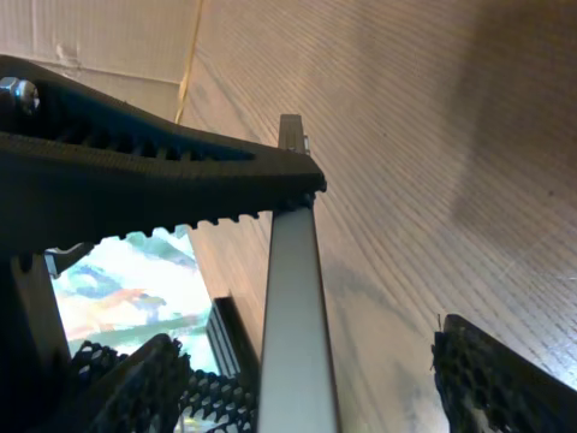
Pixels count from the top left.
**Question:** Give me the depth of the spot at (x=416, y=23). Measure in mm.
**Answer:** Looks like 226 millimeters.

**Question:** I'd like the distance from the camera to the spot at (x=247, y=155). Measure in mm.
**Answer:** Depth: 83 millimeters.

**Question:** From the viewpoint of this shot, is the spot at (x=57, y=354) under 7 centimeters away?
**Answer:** No.

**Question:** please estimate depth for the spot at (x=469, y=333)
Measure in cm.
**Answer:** I'd estimate 8 centimeters.

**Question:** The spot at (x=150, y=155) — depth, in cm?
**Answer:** About 8 centimeters.

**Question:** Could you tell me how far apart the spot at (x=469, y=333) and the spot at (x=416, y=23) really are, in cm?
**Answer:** approx 20 centimeters

